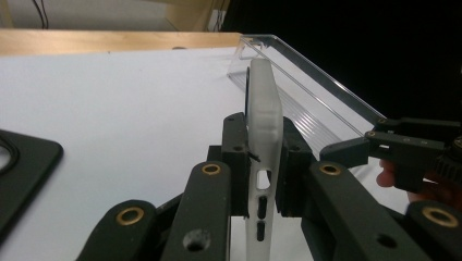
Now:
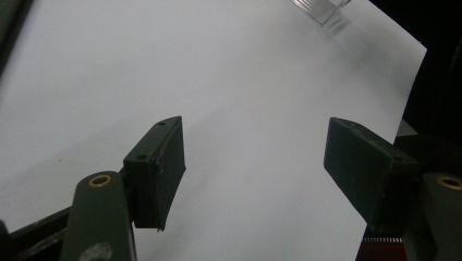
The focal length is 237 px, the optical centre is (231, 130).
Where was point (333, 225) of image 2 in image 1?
out of view
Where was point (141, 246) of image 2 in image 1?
out of view
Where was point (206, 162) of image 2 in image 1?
out of view
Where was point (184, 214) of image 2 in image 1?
out of view
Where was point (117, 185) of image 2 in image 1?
on the gripper
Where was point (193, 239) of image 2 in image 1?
out of view
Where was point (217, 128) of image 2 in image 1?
out of view
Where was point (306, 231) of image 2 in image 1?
out of view
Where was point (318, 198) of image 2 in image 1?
out of view
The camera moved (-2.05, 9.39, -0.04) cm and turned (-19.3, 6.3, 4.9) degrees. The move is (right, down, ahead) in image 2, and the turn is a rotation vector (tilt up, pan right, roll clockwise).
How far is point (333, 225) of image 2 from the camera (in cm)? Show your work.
Match in image 1: out of view, so can't triangulate
Estimated depth ~ 18.6 cm
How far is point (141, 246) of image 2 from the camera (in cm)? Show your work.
Match in image 1: out of view, so can't triangulate
Estimated depth ~ 13.0 cm
